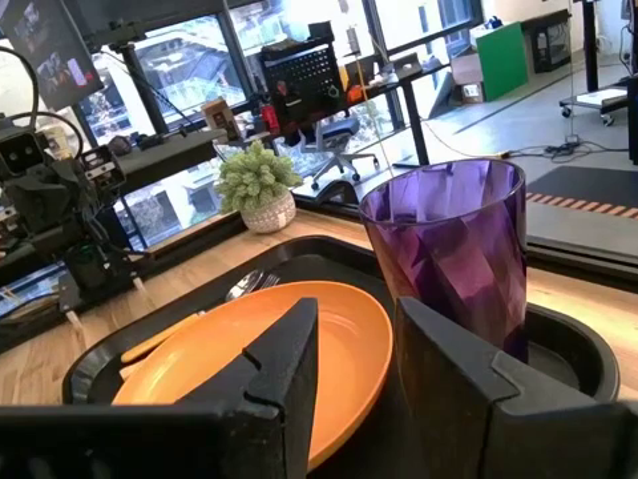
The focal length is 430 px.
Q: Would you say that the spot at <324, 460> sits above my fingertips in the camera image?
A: No.
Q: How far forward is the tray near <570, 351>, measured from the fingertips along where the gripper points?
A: Close to 16.2 cm.
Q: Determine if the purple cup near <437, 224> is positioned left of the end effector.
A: no
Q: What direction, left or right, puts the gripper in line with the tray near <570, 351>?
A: right
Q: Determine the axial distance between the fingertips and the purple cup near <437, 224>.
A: Roughly 9.9 cm.
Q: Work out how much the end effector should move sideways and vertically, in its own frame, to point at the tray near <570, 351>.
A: Go 16.6 cm right and 12.5 cm down.
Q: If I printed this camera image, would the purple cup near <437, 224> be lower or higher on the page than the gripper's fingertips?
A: In the camera image, the purple cup near <437, 224> appears higher than the gripper's fingertips.
